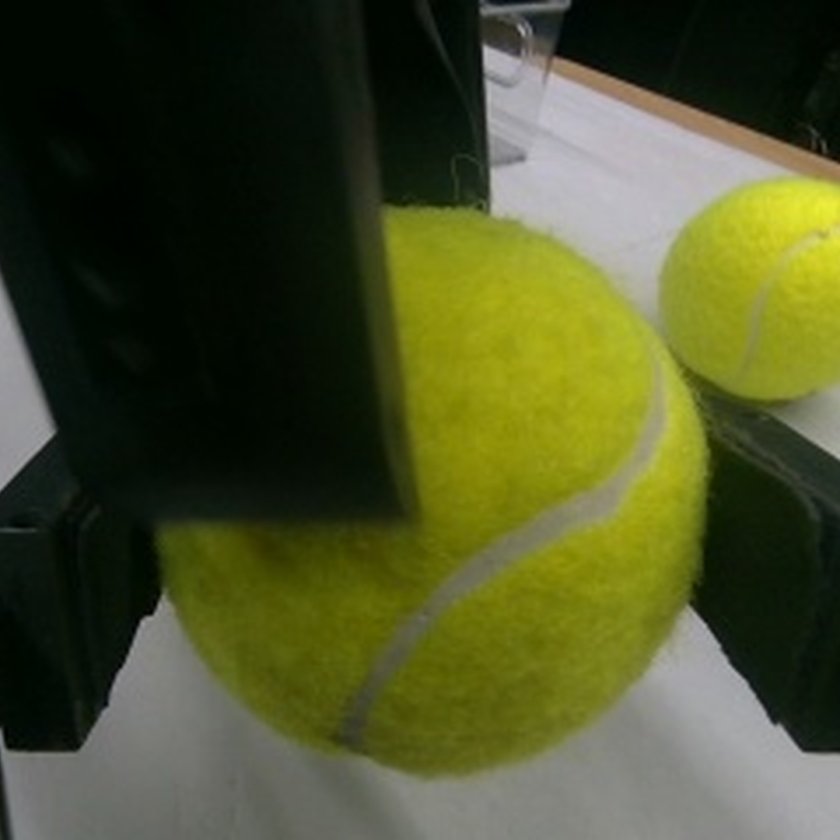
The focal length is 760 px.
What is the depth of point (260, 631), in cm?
7.0
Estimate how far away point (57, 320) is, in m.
0.047
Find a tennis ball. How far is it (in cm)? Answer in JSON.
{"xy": [782, 285], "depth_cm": 20.3}
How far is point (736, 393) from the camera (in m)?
0.231
